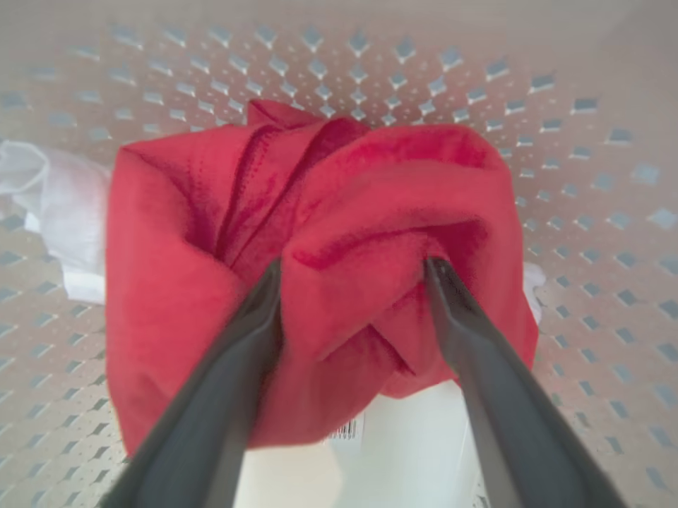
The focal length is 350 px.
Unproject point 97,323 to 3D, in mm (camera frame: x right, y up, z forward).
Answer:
(-113, -33, 169)

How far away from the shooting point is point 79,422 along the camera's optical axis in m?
0.170

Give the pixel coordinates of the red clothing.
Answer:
[343, 232]

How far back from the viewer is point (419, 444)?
0.589ft

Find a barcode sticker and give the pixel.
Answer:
(345, 428)

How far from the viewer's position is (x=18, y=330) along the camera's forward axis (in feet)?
0.451

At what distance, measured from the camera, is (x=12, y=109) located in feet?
0.328

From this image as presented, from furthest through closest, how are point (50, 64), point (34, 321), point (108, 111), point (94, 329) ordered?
point (94, 329)
point (34, 321)
point (108, 111)
point (50, 64)

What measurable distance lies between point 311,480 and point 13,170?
204 millimetres

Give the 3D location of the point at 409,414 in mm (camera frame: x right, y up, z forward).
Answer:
(38, -85, 180)

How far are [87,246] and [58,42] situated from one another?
69mm

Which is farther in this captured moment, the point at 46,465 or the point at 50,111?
the point at 46,465

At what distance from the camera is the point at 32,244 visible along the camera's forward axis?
0.133 m

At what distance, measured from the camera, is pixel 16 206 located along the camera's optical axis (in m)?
0.124

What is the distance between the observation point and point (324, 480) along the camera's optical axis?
20.4cm

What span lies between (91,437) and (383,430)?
0.480 ft

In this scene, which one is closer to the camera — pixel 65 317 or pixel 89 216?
pixel 89 216

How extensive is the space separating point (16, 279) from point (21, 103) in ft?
0.221

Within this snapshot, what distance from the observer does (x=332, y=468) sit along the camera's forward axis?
0.202 m
